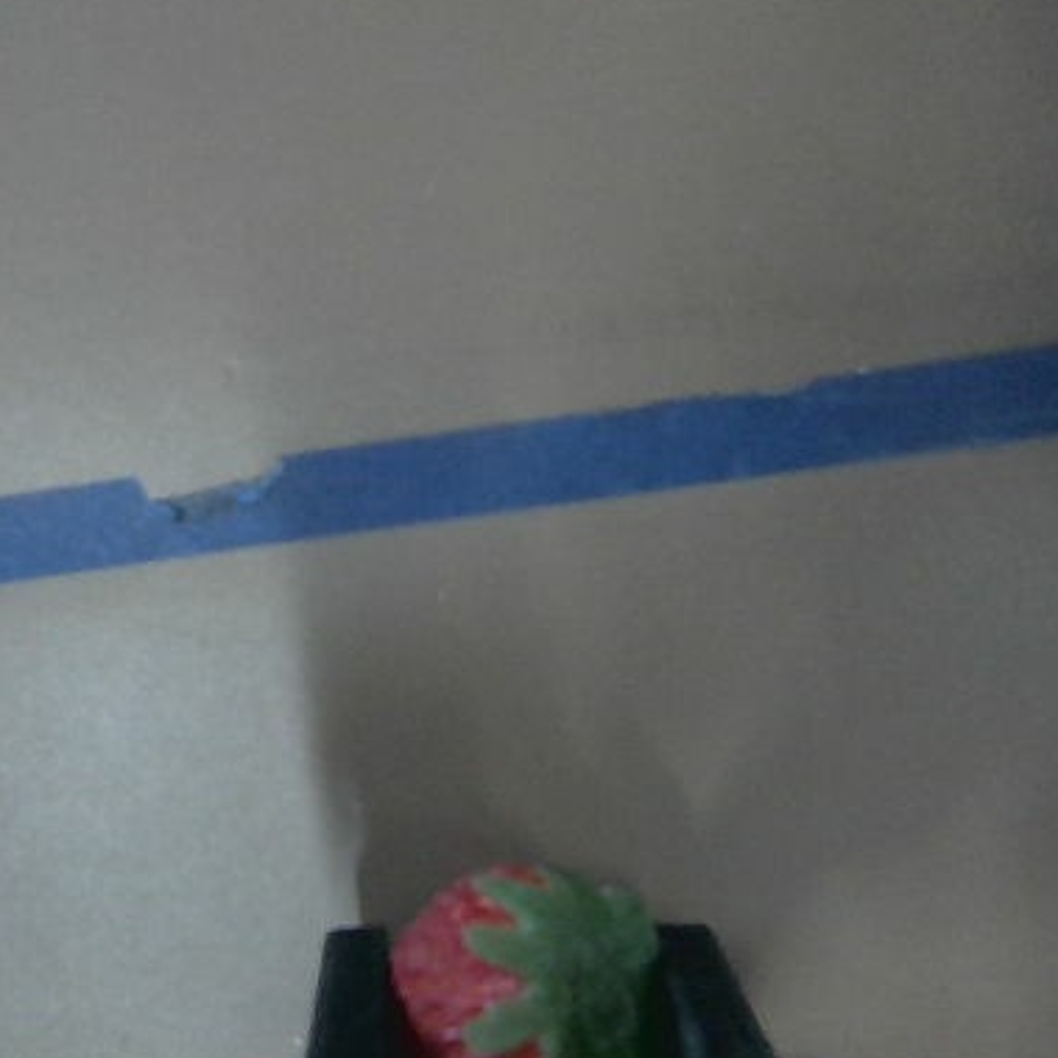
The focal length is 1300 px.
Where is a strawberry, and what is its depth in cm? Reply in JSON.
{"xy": [523, 964], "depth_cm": 13.6}
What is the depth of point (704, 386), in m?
0.14
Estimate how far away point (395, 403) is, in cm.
14.5
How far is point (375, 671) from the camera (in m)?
0.15
